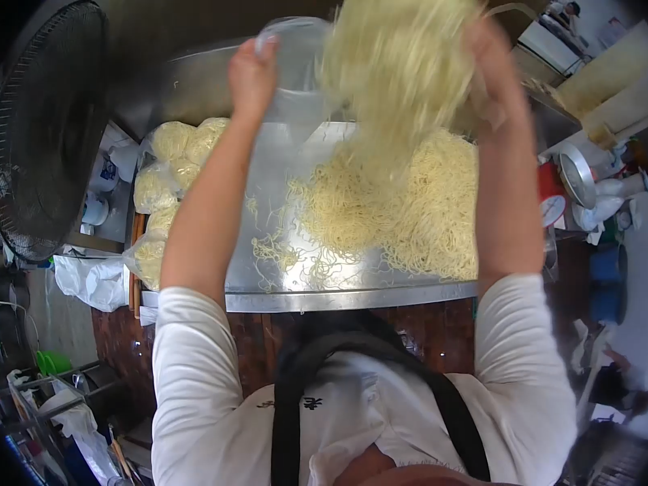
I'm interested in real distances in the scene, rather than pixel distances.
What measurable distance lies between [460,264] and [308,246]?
47.6 centimetres

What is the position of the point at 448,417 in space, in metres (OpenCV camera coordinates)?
(0.116, 0.166, 0.171)

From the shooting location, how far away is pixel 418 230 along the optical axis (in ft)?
2.192

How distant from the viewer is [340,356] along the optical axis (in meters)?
0.341

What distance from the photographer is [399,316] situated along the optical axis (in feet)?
4.978

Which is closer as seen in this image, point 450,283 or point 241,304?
point 241,304

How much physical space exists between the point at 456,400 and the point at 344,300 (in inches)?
19.52

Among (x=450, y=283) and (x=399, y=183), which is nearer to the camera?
(x=399, y=183)

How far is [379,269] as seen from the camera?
0.721m

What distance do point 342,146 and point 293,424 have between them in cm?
66.2

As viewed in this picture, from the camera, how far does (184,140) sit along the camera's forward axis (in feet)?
2.135

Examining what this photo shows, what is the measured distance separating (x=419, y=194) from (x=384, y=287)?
289 millimetres

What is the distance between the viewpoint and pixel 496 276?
10.81 inches

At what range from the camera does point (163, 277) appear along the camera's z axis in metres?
0.264

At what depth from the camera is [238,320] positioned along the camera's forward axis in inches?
56.38

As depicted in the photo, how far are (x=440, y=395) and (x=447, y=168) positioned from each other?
641 mm

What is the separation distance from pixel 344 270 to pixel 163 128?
0.737m

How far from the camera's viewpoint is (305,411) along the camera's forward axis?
22.1 centimetres

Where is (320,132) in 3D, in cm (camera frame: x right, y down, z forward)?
(-1.5, -36.9, 78.3)

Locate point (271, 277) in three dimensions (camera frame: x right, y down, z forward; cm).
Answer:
(-15.0, 9.7, 70.2)
